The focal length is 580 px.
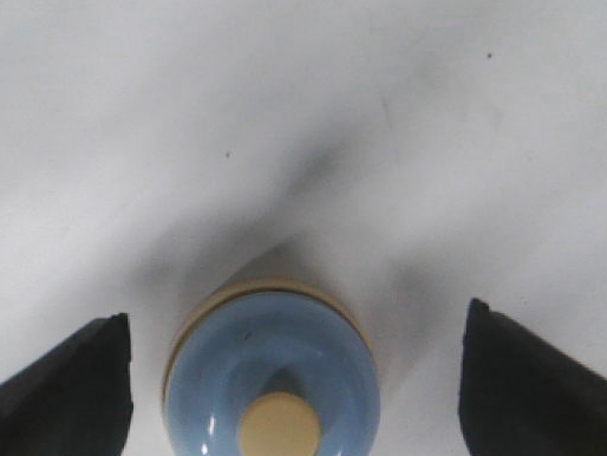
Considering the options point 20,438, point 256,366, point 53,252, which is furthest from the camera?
point 53,252

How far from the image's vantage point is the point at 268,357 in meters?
0.145

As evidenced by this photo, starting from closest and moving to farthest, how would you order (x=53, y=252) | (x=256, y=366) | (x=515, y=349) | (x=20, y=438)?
1. (x=20, y=438)
2. (x=515, y=349)
3. (x=256, y=366)
4. (x=53, y=252)

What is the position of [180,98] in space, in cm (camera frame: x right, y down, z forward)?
(-3.6, -3.8, 17.0)

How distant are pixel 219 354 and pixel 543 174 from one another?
11.3 centimetres

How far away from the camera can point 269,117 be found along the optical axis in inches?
6.80

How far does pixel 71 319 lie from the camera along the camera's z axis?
0.172 m

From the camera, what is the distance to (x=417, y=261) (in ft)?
0.589

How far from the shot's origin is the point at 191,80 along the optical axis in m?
0.170

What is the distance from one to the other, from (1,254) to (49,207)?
0.019 metres

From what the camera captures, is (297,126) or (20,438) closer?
(20,438)

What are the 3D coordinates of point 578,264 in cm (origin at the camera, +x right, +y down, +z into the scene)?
(8.6, 1.1, 18.4)

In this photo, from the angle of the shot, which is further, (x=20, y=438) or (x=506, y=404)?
(x=506, y=404)

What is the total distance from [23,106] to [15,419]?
0.115 m

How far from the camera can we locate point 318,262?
0.177m

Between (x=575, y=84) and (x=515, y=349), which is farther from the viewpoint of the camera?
(x=575, y=84)

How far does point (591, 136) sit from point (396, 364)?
0.306 ft

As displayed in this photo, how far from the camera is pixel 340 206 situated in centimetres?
17.6

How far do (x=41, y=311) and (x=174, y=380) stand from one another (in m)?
0.052

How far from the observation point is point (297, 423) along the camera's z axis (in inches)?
5.32

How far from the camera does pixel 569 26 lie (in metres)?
0.180

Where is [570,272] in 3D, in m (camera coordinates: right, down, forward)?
(0.084, 0.014, 0.184)
